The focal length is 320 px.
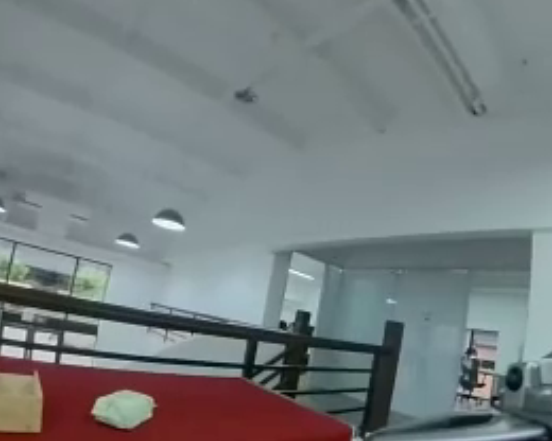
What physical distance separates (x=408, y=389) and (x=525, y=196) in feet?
11.614

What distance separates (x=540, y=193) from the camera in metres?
2.204

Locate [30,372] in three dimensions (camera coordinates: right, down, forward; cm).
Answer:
(-91.1, 49.6, 94.7)

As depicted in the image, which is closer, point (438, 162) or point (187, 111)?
point (438, 162)

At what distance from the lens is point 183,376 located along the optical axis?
142.3 cm

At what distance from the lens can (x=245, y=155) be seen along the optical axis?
553.8 cm

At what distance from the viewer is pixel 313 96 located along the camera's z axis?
3859 mm

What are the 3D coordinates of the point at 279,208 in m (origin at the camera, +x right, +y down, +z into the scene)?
(0.047, -0.189, 5.138)

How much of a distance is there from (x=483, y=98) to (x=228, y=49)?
2.634m

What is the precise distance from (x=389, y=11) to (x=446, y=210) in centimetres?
188.7

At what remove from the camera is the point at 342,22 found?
8.191ft

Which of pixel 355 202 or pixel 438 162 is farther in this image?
pixel 355 202

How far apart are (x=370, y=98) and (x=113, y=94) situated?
3.463 meters

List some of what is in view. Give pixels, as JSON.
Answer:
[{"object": "container", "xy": [13, 403]}]

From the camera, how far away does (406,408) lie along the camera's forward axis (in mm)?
4206

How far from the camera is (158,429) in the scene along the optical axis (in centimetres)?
72.5

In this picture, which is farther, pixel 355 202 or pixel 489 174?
pixel 355 202

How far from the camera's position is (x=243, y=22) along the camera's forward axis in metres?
3.044
